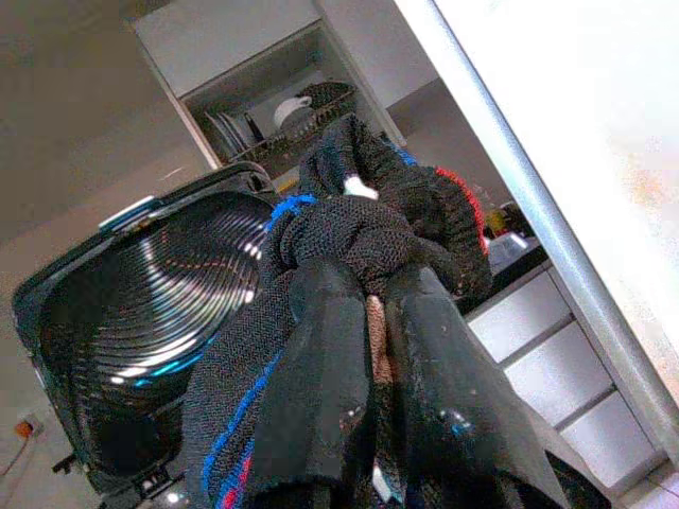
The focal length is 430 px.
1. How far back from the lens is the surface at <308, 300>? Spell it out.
Eight centimetres
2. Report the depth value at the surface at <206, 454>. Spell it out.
Ten centimetres
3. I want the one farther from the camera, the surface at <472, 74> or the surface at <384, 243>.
The surface at <472, 74>
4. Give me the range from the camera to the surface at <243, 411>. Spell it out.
Ten centimetres
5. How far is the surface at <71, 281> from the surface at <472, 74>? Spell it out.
Sixty-five centimetres
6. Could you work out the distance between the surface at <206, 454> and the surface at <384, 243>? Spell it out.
Six centimetres
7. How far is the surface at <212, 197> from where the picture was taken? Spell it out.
Seventy centimetres
